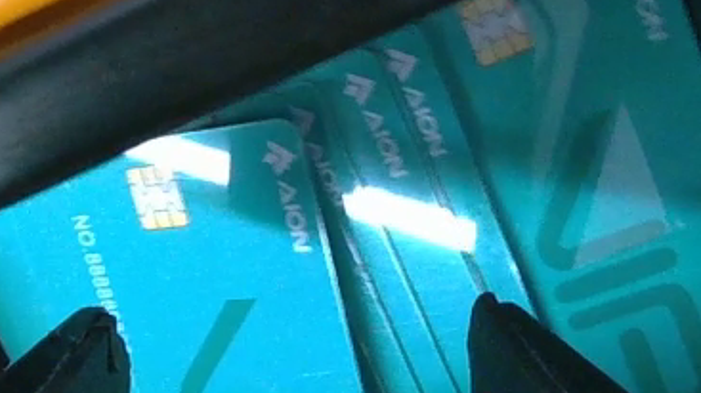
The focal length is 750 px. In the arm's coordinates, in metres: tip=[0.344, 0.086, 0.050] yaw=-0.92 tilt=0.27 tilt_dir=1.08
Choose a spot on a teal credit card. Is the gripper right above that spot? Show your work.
Teal credit card: pixel (583, 90)
Going straight down, the gripper lands at: (316, 262)
Error right in the picture ≈ 0.040 m
Error up in the picture ≈ 0.028 m
Picture right, in the arm's axes = (cos(yaw), sin(yaw)) = (cos(-0.92), sin(-0.92)) = (0.606, -0.796)
Picture up, in the arm's axes = (-sin(yaw), cos(yaw)) = (0.796, 0.606)
Move = error right · picture right + error up · picture up = 0.040 · (0.606, -0.796) + 0.028 · (0.796, 0.606) = (0.047, -0.015) m
Target = tip + move = (0.344, 0.086) + (0.047, -0.015) = (0.391, 0.071) m
Length of the move = √(0.047² + (-0.015)²) = 0.049 m
Lined up (within 0.02 m)? 0.049 ≥ 0.02, so no
